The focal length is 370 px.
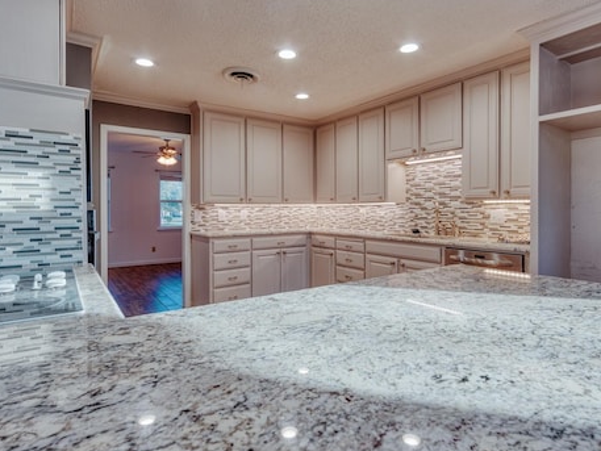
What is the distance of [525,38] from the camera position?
2371 mm

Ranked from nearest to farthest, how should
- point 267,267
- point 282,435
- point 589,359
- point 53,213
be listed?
point 282,435
point 589,359
point 53,213
point 267,267

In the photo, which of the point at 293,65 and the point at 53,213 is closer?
the point at 53,213

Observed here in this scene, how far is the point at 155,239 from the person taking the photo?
8272mm

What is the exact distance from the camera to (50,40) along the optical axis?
5.24 ft

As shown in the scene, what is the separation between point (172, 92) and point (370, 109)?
204 cm

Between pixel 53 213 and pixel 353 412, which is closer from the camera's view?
pixel 353 412

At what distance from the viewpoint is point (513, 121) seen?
2701 mm

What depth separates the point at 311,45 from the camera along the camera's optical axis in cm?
254

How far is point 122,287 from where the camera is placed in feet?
18.9

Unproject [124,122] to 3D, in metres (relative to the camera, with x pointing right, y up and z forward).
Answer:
(-1.83, 1.07, 3.84)

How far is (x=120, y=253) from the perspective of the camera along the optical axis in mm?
7844

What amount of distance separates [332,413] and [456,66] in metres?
3.10

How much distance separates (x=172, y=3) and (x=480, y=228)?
2910mm

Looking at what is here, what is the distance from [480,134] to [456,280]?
82.2 inches

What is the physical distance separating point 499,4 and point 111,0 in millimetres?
2152

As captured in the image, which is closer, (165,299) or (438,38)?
(438,38)

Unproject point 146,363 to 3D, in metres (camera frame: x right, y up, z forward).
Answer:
(-0.25, -0.23, 0.62)

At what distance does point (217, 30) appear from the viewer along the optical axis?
234cm

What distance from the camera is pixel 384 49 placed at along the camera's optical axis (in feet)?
8.48

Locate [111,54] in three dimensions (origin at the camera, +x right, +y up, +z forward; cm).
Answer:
(-140, 126, 271)

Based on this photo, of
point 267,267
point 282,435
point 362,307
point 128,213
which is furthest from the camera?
point 128,213

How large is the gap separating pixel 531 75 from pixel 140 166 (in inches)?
298
